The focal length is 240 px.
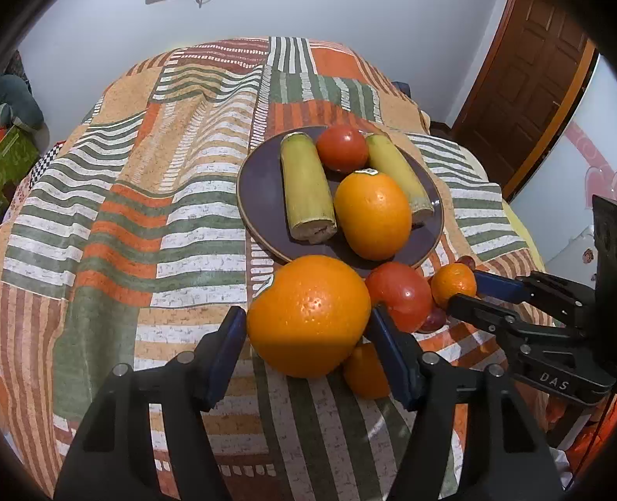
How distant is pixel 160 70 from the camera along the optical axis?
0.270m

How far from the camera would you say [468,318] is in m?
0.130

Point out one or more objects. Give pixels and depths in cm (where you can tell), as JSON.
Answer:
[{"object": "brown door", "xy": [531, 84]}, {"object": "dark plate", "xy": [258, 193], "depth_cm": 19.4}, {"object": "striped patchwork blanket", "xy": [153, 216], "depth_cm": 18.4}, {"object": "tomato", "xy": [342, 150], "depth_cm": 20.4}]

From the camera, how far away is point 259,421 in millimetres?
106

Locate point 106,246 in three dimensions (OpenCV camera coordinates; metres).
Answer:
(-0.156, -0.003, 0.135)

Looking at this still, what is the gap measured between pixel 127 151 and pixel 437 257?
0.378m

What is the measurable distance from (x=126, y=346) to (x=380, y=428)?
167mm

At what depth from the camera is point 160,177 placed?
20.8 centimetres

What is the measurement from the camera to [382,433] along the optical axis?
0.334 feet

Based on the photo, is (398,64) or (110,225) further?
(398,64)

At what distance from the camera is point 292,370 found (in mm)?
102

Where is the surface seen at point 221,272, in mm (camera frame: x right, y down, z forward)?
(-60, 15, 159)

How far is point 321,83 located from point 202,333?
0.414m

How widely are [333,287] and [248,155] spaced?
0.556ft

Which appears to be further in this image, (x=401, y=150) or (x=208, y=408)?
(x=401, y=150)

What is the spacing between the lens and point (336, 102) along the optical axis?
320 mm

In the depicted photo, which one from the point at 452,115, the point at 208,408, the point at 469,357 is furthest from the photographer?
the point at 452,115

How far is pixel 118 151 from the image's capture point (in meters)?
0.223
